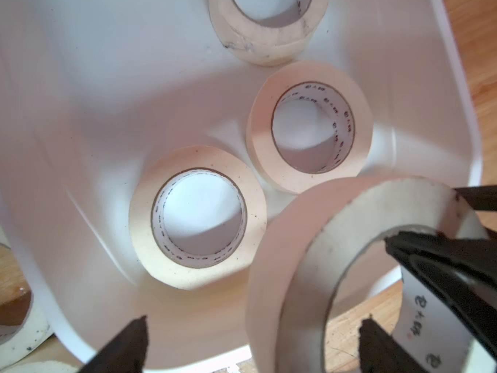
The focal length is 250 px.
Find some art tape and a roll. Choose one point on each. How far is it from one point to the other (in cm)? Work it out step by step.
Art tape: pixel (185, 270), depth: about 18.0 cm
Roll: pixel (309, 81), depth: about 19.4 cm
Offset in the image plane: about 16.5 cm
Depth offset = 19.4 - 18.0 = 1.4 cm
Straight-line distance = sqrt(offset in the image plane^2 + depth offset^2) = sqrt(16.5^2 + 1.4^2) = 16.6 cm
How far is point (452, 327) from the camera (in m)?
0.111
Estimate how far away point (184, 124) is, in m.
0.216
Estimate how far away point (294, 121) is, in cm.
21.8
